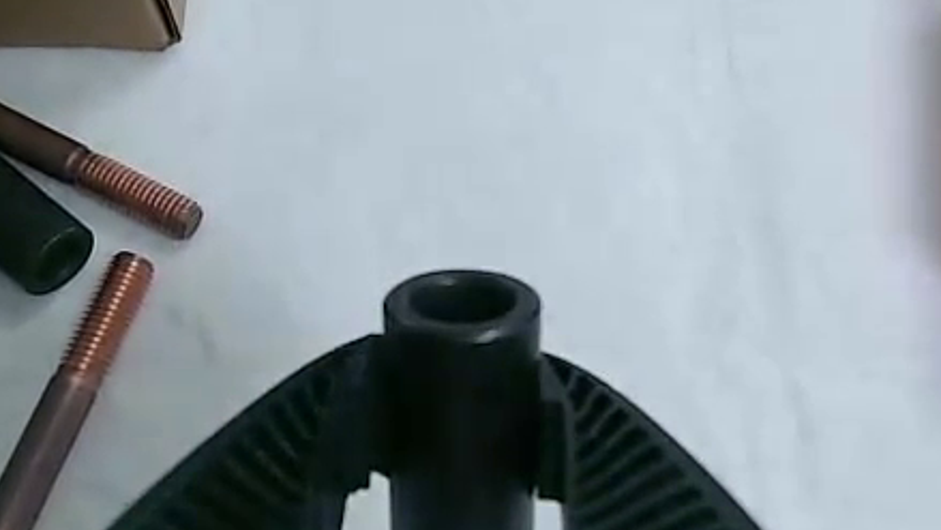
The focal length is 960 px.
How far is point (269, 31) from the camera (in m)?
0.235
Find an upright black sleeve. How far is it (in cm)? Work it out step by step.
Position in the image: (461, 458)
Opposite edges: (386, 429), (543, 429)
Size in pixels = 543 - 386 = 157 px
Actual size ~ 2.1 cm
Distance = focal length * actual size / size in pixels = 960 * 2.1 / 157 = 12.8 cm
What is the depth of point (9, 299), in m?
0.208
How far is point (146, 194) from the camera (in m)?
0.211
